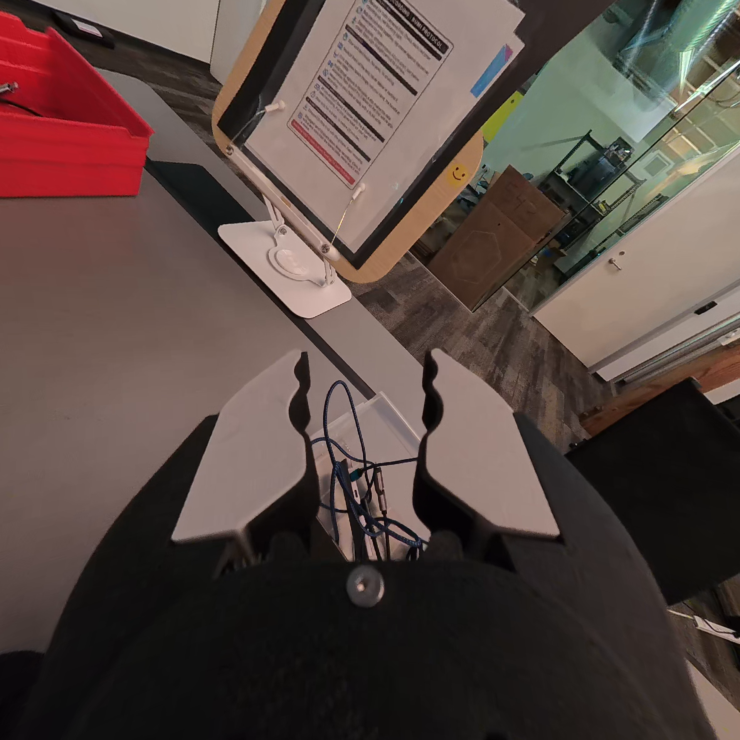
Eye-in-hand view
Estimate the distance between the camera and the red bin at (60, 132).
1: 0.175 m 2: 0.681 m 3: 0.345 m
3
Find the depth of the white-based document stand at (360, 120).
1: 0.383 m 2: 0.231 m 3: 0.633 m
1
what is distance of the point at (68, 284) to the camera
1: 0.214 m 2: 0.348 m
2
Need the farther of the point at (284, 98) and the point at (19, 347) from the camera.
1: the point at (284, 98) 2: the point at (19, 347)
1
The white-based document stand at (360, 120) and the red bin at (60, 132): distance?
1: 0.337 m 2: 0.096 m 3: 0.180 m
1
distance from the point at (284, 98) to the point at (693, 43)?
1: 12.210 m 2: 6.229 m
2
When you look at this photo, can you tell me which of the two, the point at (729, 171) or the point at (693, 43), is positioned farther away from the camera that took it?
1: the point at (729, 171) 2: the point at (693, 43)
2
